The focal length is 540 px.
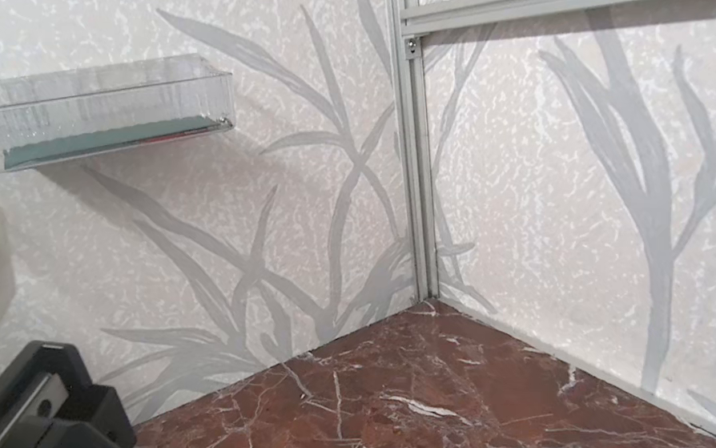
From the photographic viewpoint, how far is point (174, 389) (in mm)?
758

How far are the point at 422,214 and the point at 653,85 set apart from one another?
39.9 cm

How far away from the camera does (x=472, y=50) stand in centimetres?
76.0

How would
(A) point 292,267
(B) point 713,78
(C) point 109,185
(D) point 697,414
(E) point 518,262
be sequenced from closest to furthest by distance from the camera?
(B) point 713,78 → (D) point 697,414 → (C) point 109,185 → (E) point 518,262 → (A) point 292,267

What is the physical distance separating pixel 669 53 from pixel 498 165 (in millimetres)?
246

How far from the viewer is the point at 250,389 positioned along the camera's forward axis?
0.711 meters

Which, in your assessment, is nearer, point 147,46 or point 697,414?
point 697,414

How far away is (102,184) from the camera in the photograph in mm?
678

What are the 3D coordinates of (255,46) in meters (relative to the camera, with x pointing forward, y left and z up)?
(0.753, 0.138, 0.209)

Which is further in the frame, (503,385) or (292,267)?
(292,267)

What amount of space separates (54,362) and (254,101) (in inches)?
25.22

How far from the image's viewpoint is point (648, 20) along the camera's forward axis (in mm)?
564

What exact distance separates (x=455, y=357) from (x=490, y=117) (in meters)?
0.303

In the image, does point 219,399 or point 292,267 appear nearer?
point 219,399

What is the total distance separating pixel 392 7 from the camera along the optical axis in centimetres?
83.7

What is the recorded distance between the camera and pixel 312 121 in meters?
0.810

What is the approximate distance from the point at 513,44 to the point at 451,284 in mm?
361

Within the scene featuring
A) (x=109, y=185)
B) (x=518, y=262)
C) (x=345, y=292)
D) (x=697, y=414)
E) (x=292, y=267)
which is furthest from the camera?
(x=345, y=292)

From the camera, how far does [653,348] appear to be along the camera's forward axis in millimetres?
618

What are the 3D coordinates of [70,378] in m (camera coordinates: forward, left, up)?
(0.155, 0.088, -0.044)

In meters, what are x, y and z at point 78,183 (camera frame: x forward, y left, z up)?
(0.663, 0.344, 0.043)

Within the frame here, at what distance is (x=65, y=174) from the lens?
65.5 centimetres

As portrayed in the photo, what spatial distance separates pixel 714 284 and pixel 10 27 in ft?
2.542
